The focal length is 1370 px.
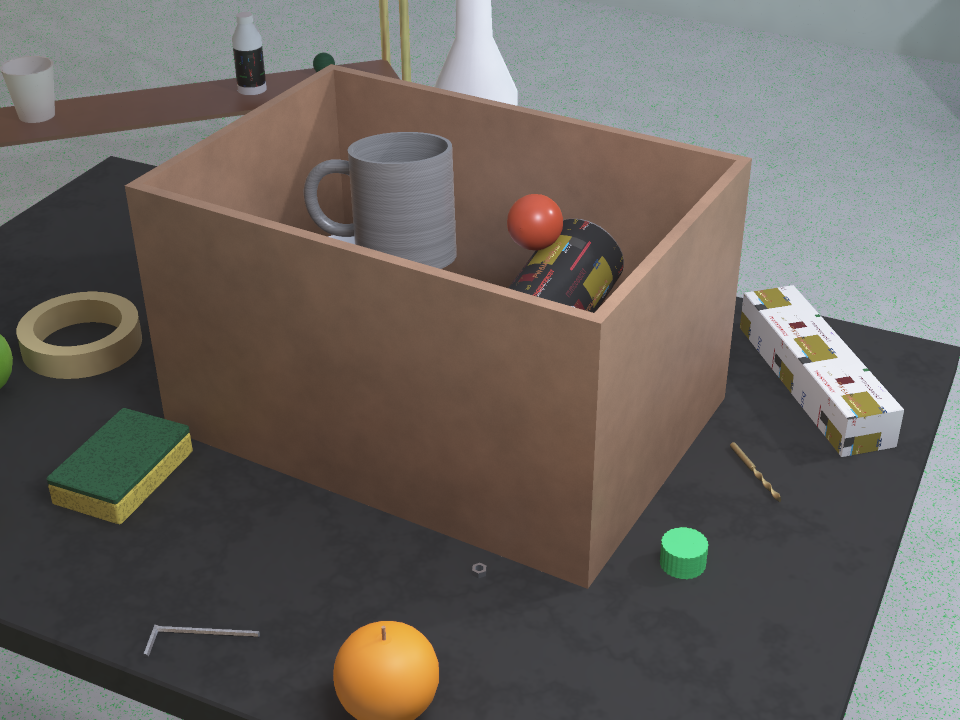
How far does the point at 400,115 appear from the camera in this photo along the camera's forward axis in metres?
1.15

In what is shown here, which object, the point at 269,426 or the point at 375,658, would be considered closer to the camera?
the point at 375,658

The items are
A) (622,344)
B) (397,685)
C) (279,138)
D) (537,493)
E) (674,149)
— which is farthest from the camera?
(279,138)

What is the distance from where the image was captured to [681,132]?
3.06m

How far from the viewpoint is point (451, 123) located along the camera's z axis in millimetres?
1131

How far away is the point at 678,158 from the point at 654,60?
245.2 cm

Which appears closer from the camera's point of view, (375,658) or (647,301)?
(375,658)

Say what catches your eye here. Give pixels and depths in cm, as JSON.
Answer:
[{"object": "hex key", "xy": [194, 631], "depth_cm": 92.1}, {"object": "sponge", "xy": [120, 465], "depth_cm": 103.2}]

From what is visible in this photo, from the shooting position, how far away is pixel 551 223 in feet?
3.37

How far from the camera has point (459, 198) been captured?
3.827 feet

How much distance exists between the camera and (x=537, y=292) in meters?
1.01

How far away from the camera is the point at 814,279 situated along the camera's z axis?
252.5 cm

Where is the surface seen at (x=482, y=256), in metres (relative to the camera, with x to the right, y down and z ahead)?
(0.002, -0.090, 1.186)

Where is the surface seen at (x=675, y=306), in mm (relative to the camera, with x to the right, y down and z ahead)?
(136, -37, 954)

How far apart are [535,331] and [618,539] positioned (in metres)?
0.20

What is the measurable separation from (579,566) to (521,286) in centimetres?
21.3

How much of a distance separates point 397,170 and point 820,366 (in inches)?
15.44

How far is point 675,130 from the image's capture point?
3.06 meters
